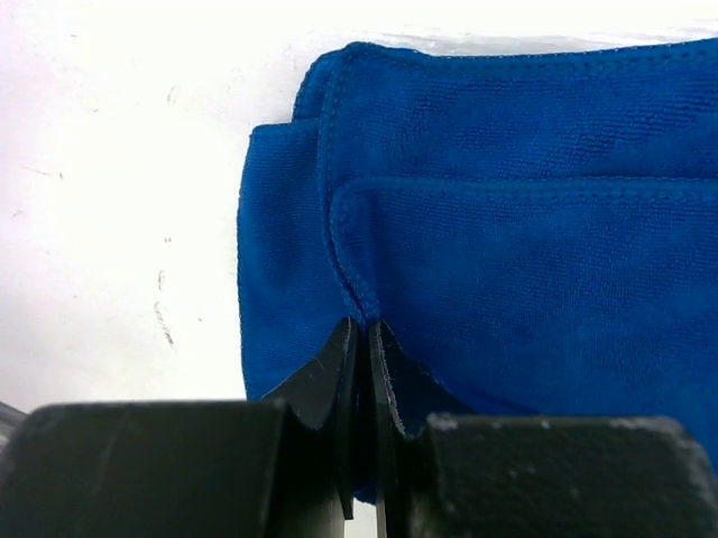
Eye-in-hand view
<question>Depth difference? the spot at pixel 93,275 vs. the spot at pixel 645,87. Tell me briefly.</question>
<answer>About 0.107 m further away.</answer>
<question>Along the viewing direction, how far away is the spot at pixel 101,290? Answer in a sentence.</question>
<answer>It's roughly 0.222 m from the lens.</answer>
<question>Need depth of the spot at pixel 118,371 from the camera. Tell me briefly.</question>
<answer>About 0.244 m from the camera.</answer>
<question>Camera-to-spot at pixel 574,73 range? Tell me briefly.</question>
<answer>About 0.116 m.</answer>
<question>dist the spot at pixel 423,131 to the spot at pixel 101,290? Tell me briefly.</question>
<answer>Close to 0.184 m.</answer>
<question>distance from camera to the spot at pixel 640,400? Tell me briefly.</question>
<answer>Close to 0.139 m.</answer>
